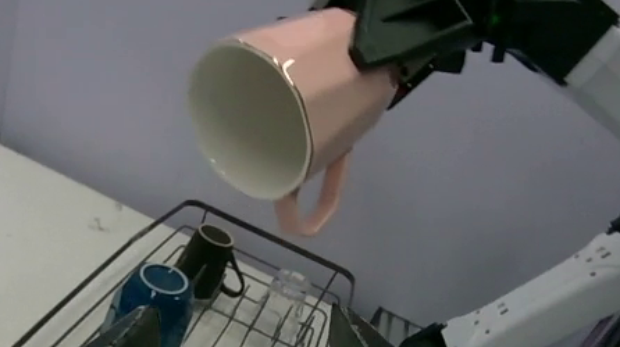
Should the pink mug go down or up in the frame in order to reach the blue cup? down
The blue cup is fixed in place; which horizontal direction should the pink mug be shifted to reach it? left
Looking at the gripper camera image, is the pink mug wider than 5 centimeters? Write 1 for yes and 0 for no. 1
